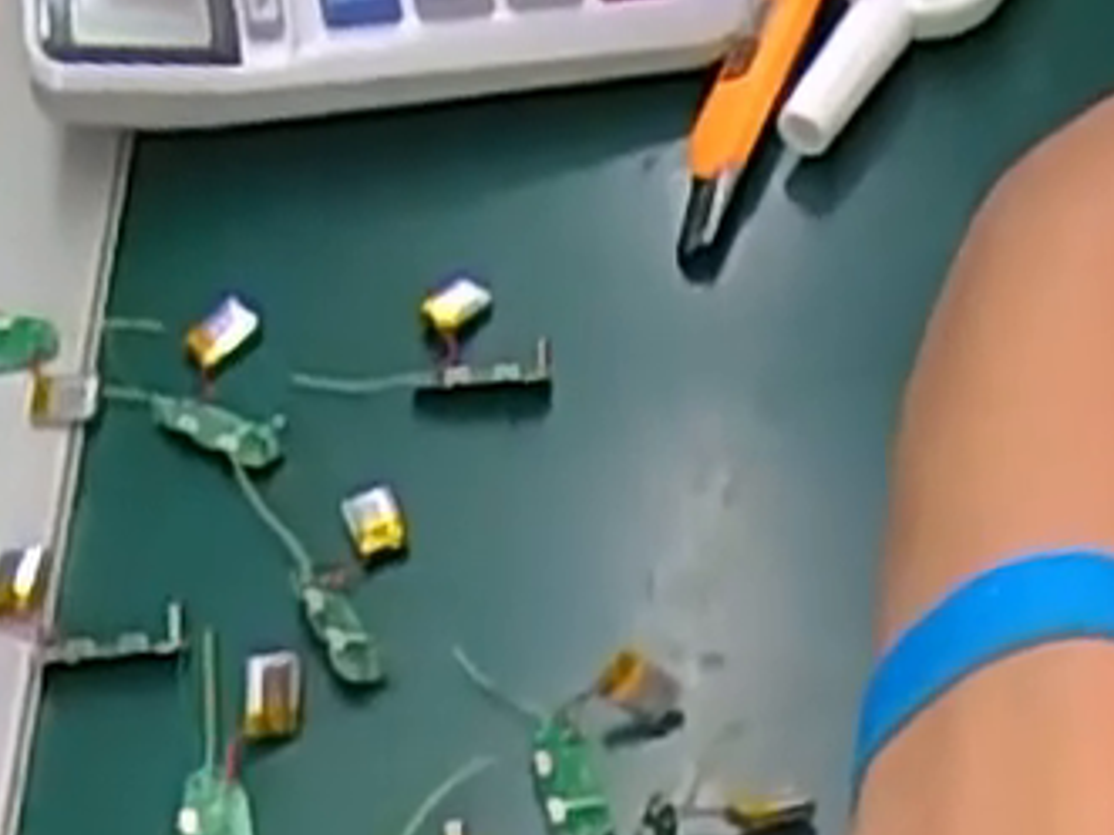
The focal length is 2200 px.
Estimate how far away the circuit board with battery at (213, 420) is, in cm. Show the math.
Endpoints: (233, 294), (234, 470)
Actual size ≈ 3.7 cm
Apparent size = √((234 − 233)² + (470 − 294)²) = 176 px
Distance = focal length × actual size ÷ apparent size = 2200 × 3.7 ÷ 176 = 46.2 cm
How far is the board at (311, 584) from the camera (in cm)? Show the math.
Endpoints: (242, 466), (354, 689)
Actual size ≈ 4.9 cm
Apparent size = √((354 − 242)² + (689 − 466)²) = 250 px
Distance = focal length × actual size ÷ apparent size = 2200 × 4.9 ÷ 250 = 43.1 cm
